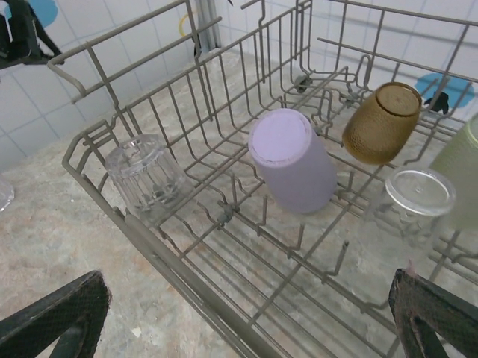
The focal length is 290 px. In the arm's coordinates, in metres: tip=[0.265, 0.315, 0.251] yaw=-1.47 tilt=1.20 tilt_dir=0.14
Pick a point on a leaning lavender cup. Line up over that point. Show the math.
Leaning lavender cup: at (291, 160)
Going straight down, the gripper lands: below the picture
Offset right in the picture ≈ 0.030 m
Offset up in the picture ≈ 0.148 m
Picture right, in the arm's axes = (cos(yaw), sin(yaw)) = (cos(-1.47), sin(-1.47)) = (0.101, -0.995)
Picture up, in the arm's axes = (-sin(yaw), cos(yaw)) = (0.995, 0.101)
Move = offset right * picture right + offset up * picture up = 0.030 * (0.101, -0.995) + 0.148 * (0.995, 0.101) = (0.150, -0.015) m
Target = tip + move = (0.265, 0.315) + (0.150, -0.015) = (0.415, 0.300) m
Distance to move = sqrt(0.150^2 + (-0.015)^2) = 0.151 m
Lined up before moving (within 0.02 m)? 0.151 >= 0.02, so no
